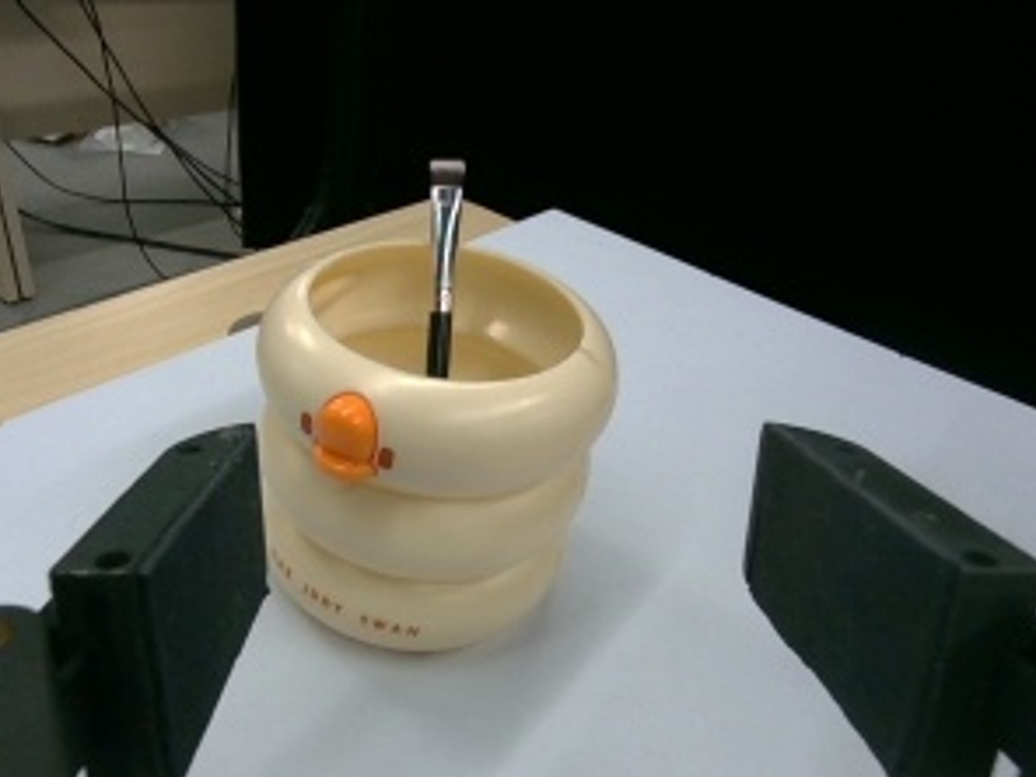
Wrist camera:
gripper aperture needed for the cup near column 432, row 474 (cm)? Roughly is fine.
approximately 10 centimeters

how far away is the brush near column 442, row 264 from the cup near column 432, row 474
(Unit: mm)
approximately 80 millimeters

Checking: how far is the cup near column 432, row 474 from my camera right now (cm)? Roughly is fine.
approximately 19 centimeters

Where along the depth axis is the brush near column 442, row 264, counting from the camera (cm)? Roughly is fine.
approximately 24 centimeters

